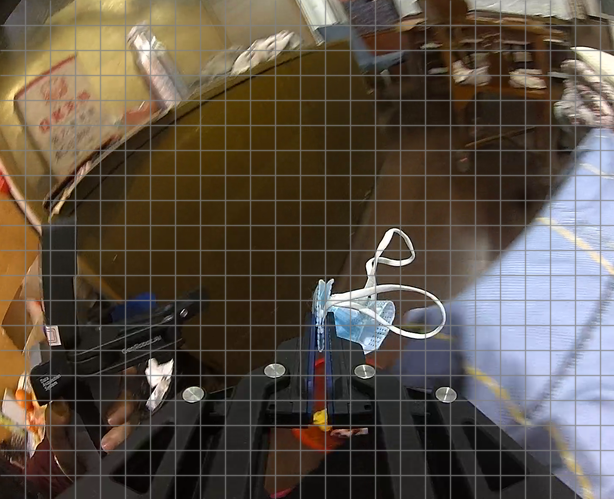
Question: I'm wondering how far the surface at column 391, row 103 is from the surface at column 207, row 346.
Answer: 235.5 cm

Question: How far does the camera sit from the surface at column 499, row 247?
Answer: 68.6 cm

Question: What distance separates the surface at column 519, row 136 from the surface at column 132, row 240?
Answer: 162.7 cm

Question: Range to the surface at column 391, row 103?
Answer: 199.6 cm

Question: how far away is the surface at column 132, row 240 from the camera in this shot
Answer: 29.2 cm

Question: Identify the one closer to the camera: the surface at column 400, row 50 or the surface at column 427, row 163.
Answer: the surface at column 427, row 163

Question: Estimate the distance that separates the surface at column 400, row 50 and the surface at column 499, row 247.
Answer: 246.1 cm

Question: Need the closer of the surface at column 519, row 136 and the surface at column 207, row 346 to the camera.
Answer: the surface at column 207, row 346

